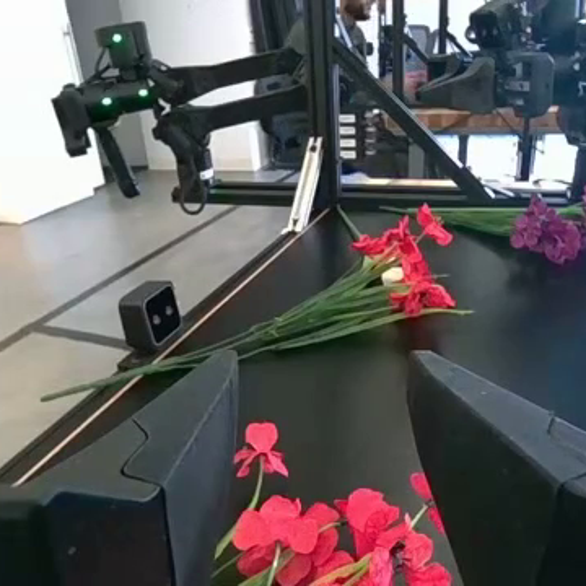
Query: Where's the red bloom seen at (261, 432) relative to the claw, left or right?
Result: Left.
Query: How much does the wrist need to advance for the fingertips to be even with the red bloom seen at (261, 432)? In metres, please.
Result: 0.150 m.
